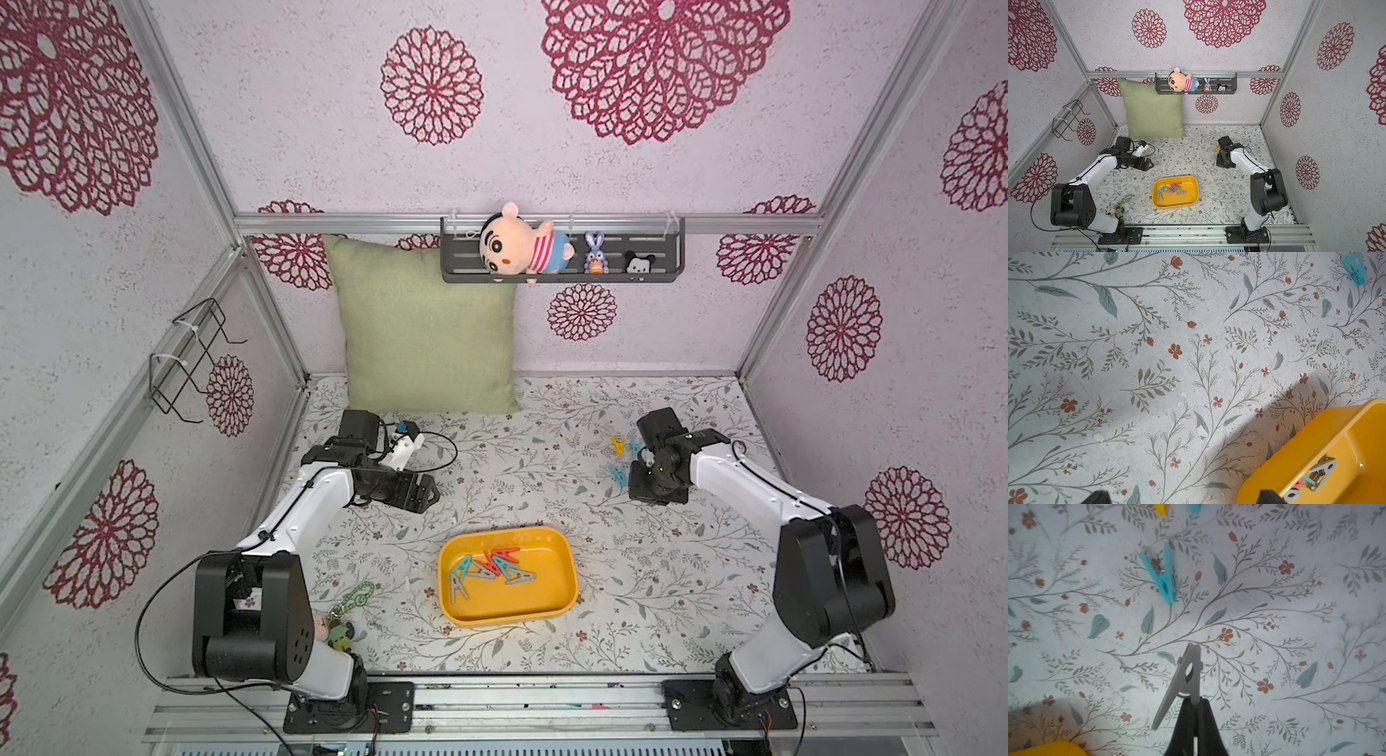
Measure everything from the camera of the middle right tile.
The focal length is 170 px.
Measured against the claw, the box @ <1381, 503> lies right.
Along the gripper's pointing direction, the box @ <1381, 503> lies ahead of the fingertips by 10.7 centimetres.
